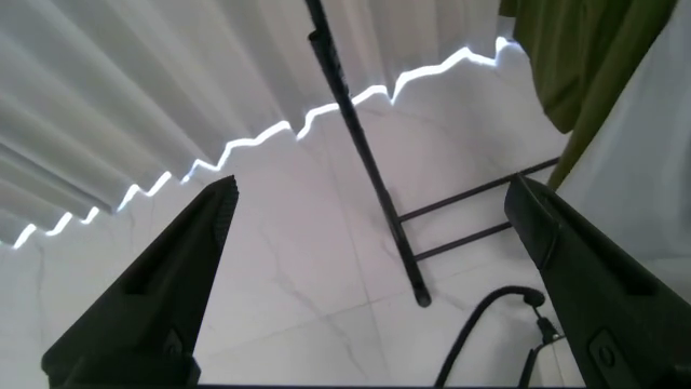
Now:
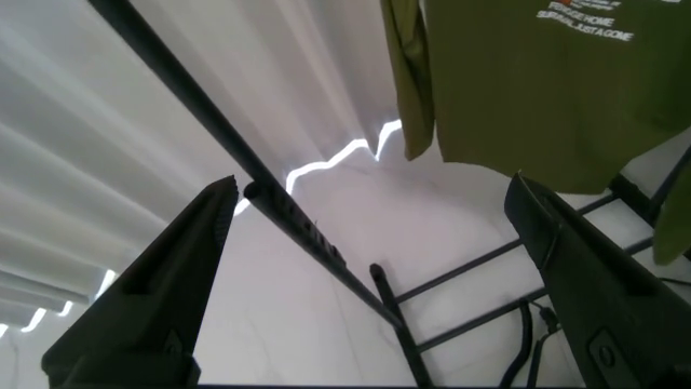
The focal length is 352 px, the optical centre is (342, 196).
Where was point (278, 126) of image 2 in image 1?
[305, 61]
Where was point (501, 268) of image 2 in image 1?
[496, 198]
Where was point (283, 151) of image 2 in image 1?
[306, 90]
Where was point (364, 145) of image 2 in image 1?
[382, 90]
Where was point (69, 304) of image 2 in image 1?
[94, 210]
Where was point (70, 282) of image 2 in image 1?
[98, 189]
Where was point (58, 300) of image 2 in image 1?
[86, 206]
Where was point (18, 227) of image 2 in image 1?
[62, 124]
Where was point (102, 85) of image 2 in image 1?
out of view
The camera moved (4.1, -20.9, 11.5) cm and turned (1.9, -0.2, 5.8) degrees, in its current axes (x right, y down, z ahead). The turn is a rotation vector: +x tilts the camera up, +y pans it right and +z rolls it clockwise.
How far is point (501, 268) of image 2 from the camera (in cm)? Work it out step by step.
Same point in image 1: (496, 198)
Lens distortion: small
Without the rotation = (496, 198) rotated by (-1.9, 0.2, -5.8) degrees = (497, 194)
Parallax in y = 194 − 268 = -74 px
Pixels from centre = 194 − 196 = -2 px
Depth = (focal length × move down − pixels from centre × move ahead) / parallax = (352 × (-20.9) − (-2) × 11.5) / (-74) = (-7356.8 − (-23)) / (-74) = -7333.8 / (-74) = 99.1 cm
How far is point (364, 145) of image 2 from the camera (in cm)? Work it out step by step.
Same point in image 1: (382, 90)
Lens distortion: small
Without the rotation = (382, 90) rotated by (-1.9, 0.2, -5.8) degrees = (373, 99)
Parallax in y = 99 − 145 = -46 px
Pixels from centre = 99 − 196 = -97 px
Depth = (focal length × move down − pixels from centre × move ahead) / parallax = (352 × (-20.9) − (-97) × 11.5) / (-46) = (-7356.8 − (-1115.5)) / (-46) = -6241.3 / (-46) = 135.7 cm
